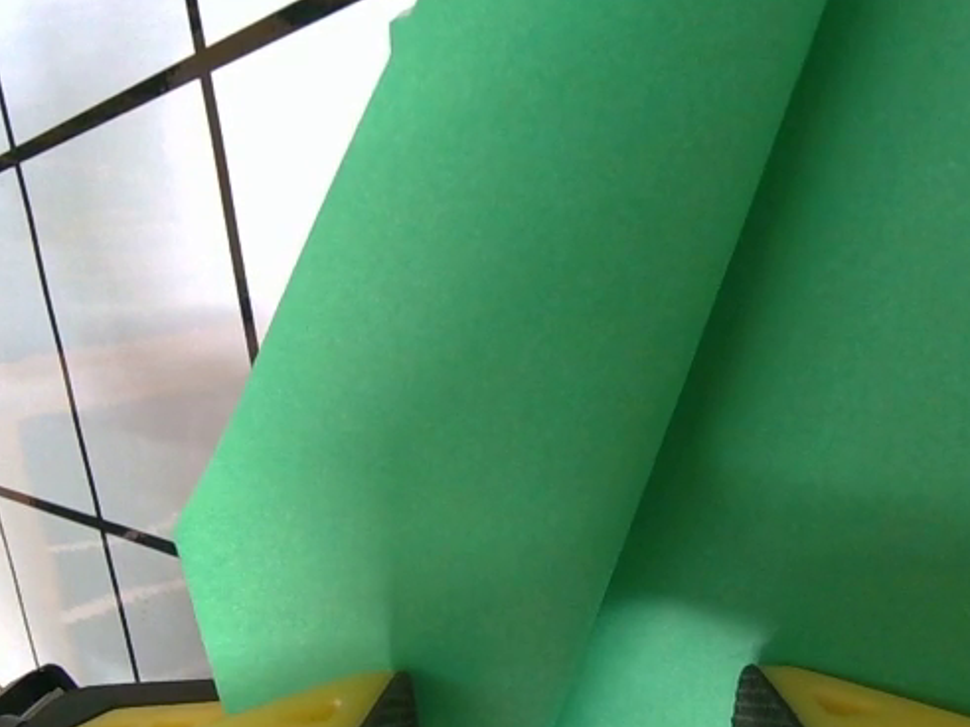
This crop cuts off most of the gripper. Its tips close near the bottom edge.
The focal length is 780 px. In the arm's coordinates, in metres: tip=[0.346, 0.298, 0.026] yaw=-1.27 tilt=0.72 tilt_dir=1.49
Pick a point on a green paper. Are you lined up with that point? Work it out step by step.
Green paper: at (423, 486)
Going straight down, the gripper lands at: (577, 709)
Gap right in the image ~ -0.010 m
Gap up in the image ~ 0.029 m
Image right, in the arm's axes = (cos(yaw), sin(yaw)) = (cos(-1.27), sin(-1.27)) = (0.296, -0.955)
Image up, in the arm's axes = (-sin(yaw), cos(yaw)) = (0.955, 0.296)
Move = gap right * image right + gap up * image up = -0.010 * (0.296, -0.955) + 0.029 * (0.955, 0.296) = (0.025, 0.018) m
Goal = tip + move = (0.346, 0.298) + (0.025, 0.018) = (0.371, 0.316) m
Length of the move = sqrt(0.025**2 + 0.018**2) = 0.031 m
Lined up (within 0.02 m)? 0.031 >= 0.02, so no
